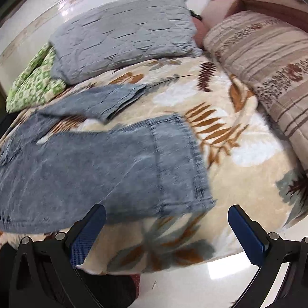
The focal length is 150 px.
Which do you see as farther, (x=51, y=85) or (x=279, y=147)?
(x=51, y=85)

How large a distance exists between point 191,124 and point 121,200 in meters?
0.171

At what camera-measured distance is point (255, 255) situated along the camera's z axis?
54mm

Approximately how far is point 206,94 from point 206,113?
0.070 m

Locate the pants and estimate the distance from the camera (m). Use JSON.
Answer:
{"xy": [97, 171], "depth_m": 0.213}

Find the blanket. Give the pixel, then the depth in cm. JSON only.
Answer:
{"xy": [246, 171], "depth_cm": 17.3}

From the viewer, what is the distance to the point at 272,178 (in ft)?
0.513

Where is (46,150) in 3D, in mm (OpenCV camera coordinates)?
(-217, -10, 236)

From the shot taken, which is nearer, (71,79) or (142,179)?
(142,179)

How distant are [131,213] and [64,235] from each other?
100 mm

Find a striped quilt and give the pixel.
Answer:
[293, 94]

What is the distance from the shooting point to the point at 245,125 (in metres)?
0.207

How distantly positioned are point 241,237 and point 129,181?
0.142 metres

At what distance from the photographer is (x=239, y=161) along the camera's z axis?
0.182 m

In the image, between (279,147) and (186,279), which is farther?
(186,279)

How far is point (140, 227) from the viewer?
6.34 inches

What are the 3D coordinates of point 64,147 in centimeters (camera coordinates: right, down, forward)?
(-16.2, -1.4, 22.9)

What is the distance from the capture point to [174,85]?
347 millimetres

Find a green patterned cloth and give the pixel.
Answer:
(35, 85)

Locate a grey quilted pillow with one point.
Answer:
(122,35)

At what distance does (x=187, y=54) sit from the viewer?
0.482 metres

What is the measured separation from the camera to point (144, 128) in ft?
0.797
